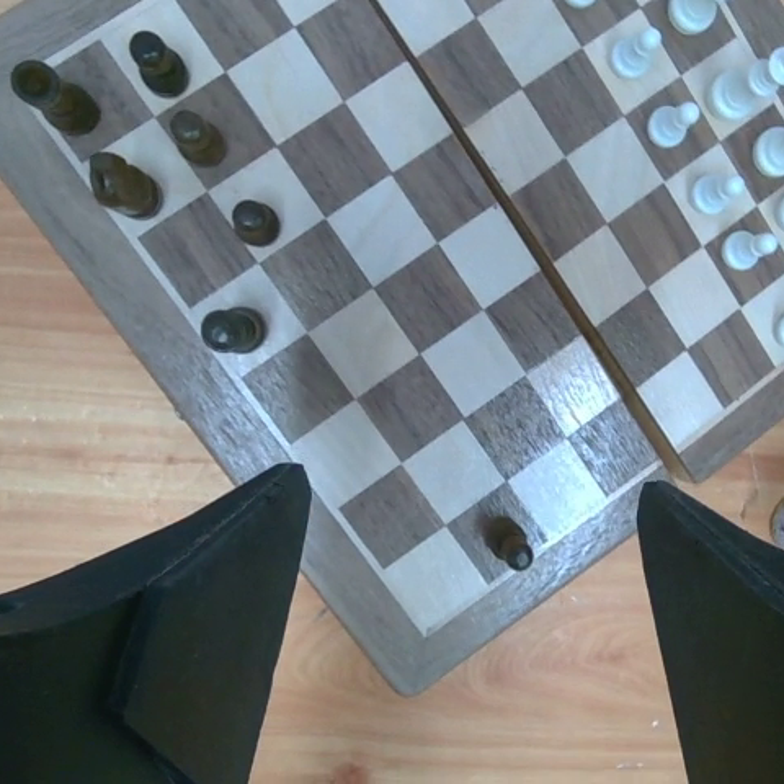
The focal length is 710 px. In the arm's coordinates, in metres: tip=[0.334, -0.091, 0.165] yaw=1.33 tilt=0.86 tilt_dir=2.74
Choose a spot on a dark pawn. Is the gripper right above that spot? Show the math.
Dark pawn: pixel (54, 97)
Where the gripper would land: (413, 435)
Error right in the image ≈ -0.116 m
Error up in the image ≈ 0.107 m
Image right, in the arm's axes = (cos(yaw), sin(yaw)) = (cos(1.33), sin(1.33)) = (0.238, 0.971)
Image up, in the arm's axes = (-sin(yaw), cos(yaw)) = (-0.971, 0.238)
Move = error right · image right + error up · image up = -0.116 · (0.238, 0.971) + 0.107 · (-0.971, 0.238) = (-0.132, -0.087) m
Target = tip + move = (0.334, -0.091) + (-0.132, -0.087) = (0.202, -0.178) m
Length of the move = √((-0.132)² + (-0.087)²) = 0.158 m
Lined up (within 0.02 m)? 0.158 ≥ 0.02, so no
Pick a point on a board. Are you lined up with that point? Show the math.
Board: pixel (423, 384)
Where the gripper would land: (413, 435)
Error right in the image ≈ 0.003 m
Error up in the image ≈ 0.020 m
Image right, in the arm's axes = (cos(yaw), sin(yaw)) = (cos(1.33), sin(1.33)) = (0.238, 0.971)
Image up, in the arm's axes = (-sin(yaw), cos(yaw)) = (-0.971, 0.238)
Move = error right · image right + error up · image up = 0.003 · (0.238, 0.971) + 0.020 · (-0.971, 0.238) = (-0.019, 0.008) m
Target = tip + move = (0.334, -0.091) + (-0.019, 0.008) = (0.315, -0.083) m
Length of the move = √((-0.019)² + 0.008²) = 0.021 m
Lined up (within 0.02 m)? 0.021 ≥ 0.02, so no
